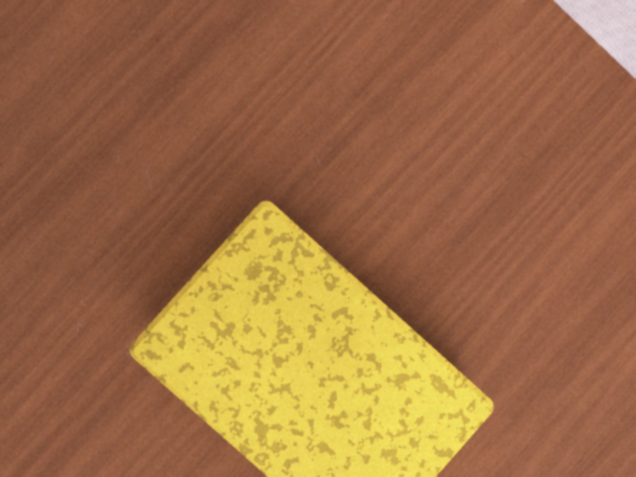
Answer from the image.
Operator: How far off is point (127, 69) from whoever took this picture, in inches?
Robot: It's about 7.6in away.
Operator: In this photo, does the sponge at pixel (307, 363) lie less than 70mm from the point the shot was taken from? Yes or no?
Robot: no
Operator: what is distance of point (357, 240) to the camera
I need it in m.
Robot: It's roughly 0.196m from the lens.
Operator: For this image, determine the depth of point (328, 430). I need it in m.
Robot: Close to 0.165m.
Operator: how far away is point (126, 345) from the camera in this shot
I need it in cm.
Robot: The depth is 19.3cm.
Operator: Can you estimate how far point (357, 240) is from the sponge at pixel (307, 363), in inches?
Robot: That's roughly 2.1in.
